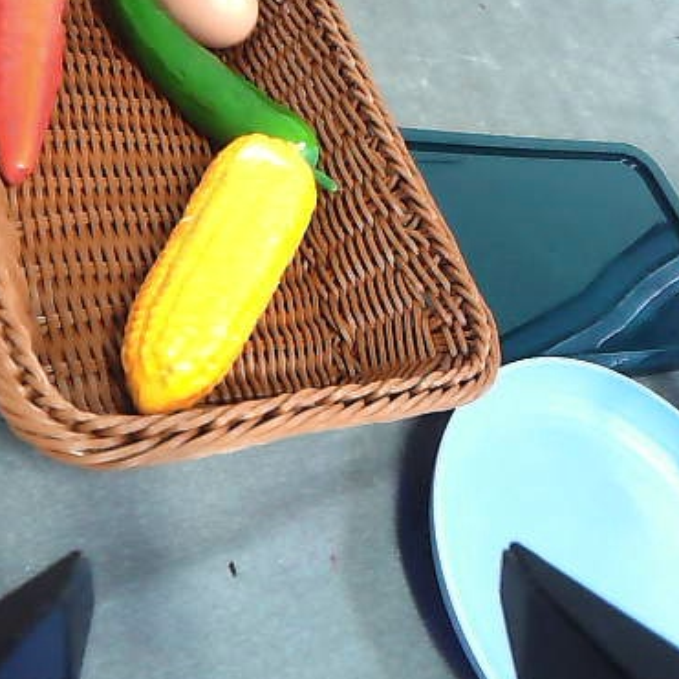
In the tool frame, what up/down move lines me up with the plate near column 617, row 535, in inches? Down: 5.6 inches.
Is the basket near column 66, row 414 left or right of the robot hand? Left.
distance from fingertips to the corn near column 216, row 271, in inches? 7.7 inches.
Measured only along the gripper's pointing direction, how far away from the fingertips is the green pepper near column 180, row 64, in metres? 0.299 metres.
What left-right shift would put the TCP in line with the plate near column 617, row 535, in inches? Right: 6.0 inches.
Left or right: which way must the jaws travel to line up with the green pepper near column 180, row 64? Left.
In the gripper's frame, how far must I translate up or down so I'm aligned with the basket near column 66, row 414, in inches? Down: 0.9 inches.
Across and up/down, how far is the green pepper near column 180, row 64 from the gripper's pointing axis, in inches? Left: 2.2 inches, then up: 2.7 inches.
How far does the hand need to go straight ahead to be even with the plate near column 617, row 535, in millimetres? 242 millimetres.
